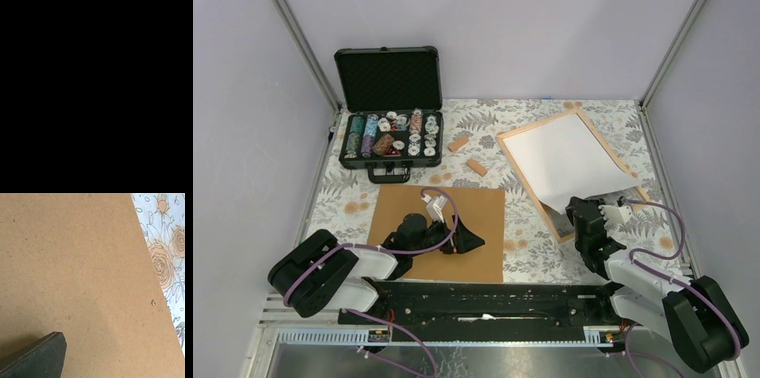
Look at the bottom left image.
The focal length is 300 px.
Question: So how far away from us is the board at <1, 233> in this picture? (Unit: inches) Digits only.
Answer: 6.1

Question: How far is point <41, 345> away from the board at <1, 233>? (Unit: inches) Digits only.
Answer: 2.4

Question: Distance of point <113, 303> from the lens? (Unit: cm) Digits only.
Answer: 19.7

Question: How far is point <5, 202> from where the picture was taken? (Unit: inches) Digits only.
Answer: 6.2

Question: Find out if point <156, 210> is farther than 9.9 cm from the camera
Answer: yes

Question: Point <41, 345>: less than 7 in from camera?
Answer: yes

